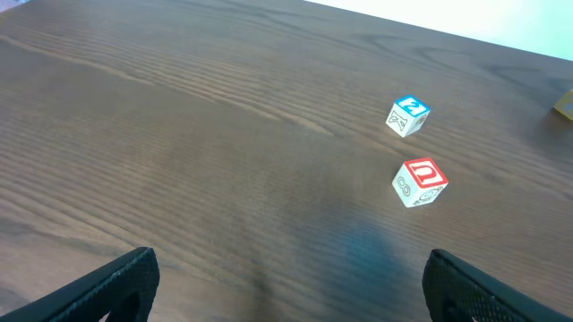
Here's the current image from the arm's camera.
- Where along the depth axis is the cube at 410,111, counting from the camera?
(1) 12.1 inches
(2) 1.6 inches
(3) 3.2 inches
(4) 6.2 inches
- 1
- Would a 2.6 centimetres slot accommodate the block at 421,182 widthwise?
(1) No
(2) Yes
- 1
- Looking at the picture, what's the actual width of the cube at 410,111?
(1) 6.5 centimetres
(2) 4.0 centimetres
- 2
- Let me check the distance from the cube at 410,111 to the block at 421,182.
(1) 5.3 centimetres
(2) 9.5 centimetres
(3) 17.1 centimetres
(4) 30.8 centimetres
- 2
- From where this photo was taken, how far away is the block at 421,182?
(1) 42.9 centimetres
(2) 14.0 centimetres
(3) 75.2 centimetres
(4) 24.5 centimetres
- 4
